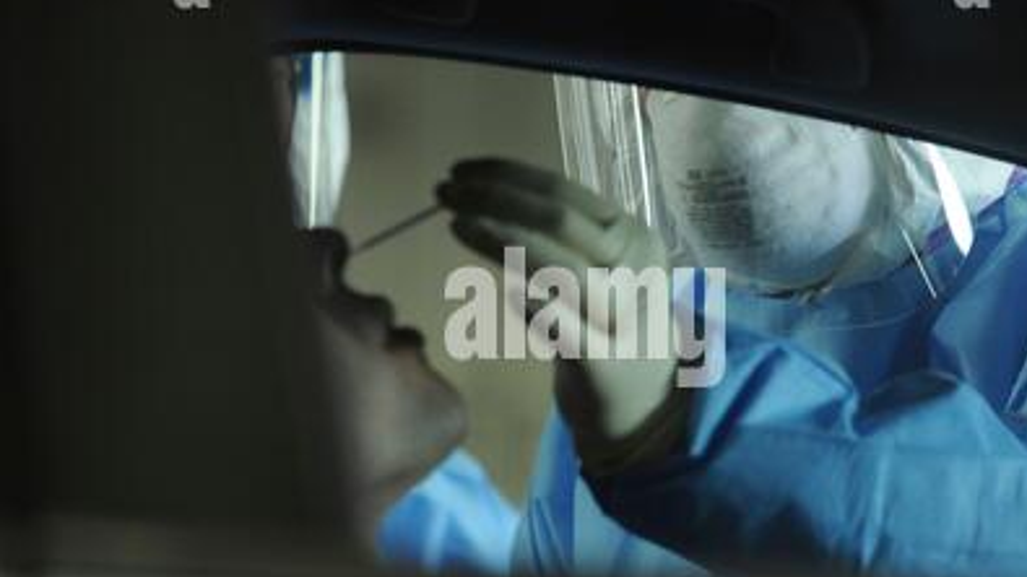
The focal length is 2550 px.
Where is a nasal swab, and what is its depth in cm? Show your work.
Position in the image: (396, 230)
Endpoints: (352, 253), (440, 206)
Size in pixels = sqrt((440 - 352)**2 + (253 - 206)**2) = 100 px
Physical size ~ 5.5 cm
Depth = focal length * physical size / size in pixels = 2550 * 5.5 / 100 = 140.2 cm
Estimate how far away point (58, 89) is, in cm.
128.6
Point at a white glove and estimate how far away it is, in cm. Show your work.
Position in the image: (578, 245)
Endpoints: (500, 159), (659, 453)
Size in pixels = sqrt((659 - 500)**2 + (453 - 159)**2) = 334 px
Physical size ~ 18.4 cm
Depth = focal length * physical size / size in pixels = 2550 * 18.4 / 334 = 140.5 cm
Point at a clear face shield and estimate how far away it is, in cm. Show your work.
Position in the image: (781, 191)
Endpoints: (562, 133), (973, 237)
Size in pixels = sqrt((973 - 562)**2 + (237 - 133)**2) = 424 px
Physical size ~ 25.7 cm
Depth = focal length * physical size / size in pixels = 2550 * 25.7 / 424 = 154.6 cm
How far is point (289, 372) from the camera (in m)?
1.290
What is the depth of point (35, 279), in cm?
128.3
